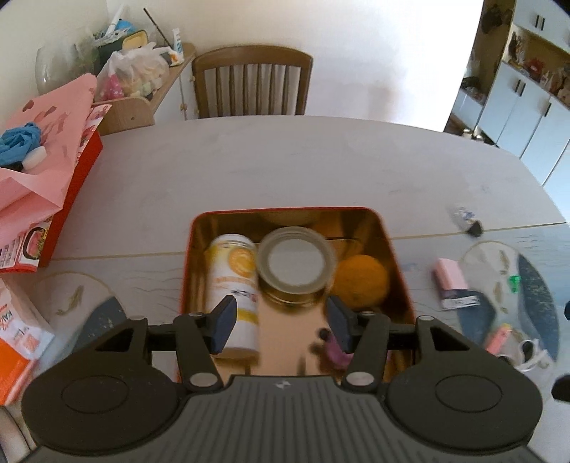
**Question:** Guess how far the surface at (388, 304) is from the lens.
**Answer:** 223 millimetres.

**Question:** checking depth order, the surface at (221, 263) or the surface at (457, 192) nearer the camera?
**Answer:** The surface at (221, 263).

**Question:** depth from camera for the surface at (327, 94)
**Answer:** 1054 millimetres.

